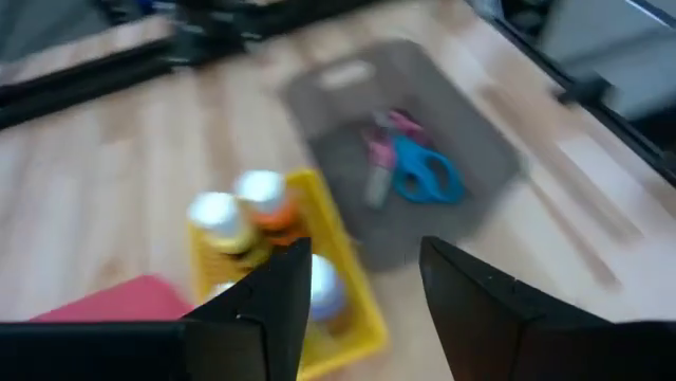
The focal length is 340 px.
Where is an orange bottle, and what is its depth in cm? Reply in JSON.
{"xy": [266, 195], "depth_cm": 22.7}
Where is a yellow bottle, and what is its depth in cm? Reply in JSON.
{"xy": [236, 250], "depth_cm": 24.5}
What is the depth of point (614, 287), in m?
0.260
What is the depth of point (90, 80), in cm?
49.7
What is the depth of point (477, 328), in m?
0.072
